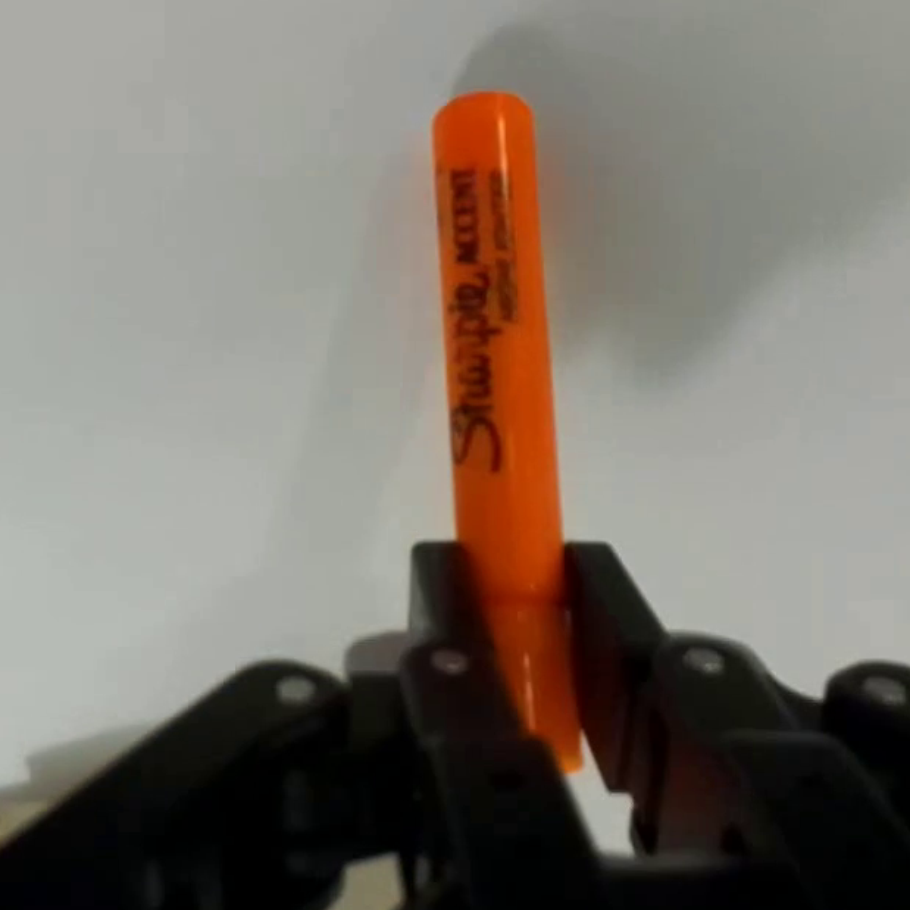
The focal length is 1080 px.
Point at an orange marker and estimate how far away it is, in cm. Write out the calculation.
Pixel: (497, 332)
Edges: (450, 439), (555, 430)
Apparent size = √((555 − 450)² + (439 − 430)²) = 105 px
Real size ≈ 1.6 cm
Distance from the camera = focal length × real size ÷ apparent size = 1080 × 1.6 ÷ 105 = 16.5 cm
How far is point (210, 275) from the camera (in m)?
0.207
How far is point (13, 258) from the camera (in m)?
0.209
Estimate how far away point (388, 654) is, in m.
0.220
